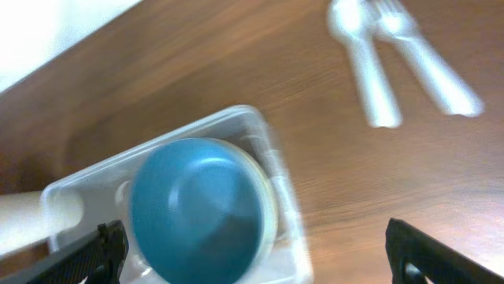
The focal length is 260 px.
Quick one: lateral offset from the jaws to the fork near x=457, y=101?

right by 0.224 meters

How much farther forward along the gripper's pointing direction is the container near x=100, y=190 than the fingertips?

0.273 meters

Does the TCP fall short of the fork near x=457, y=101 after 0.5 meters along its heading? (yes/no)

no

What is the forward (approach-axis) distance from the jaw tips to the blue bowl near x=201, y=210?

0.205 meters

can u tell if the blue bowl is left or right of gripper

left

If you want to line up with the container, is it a left or a right move?

left

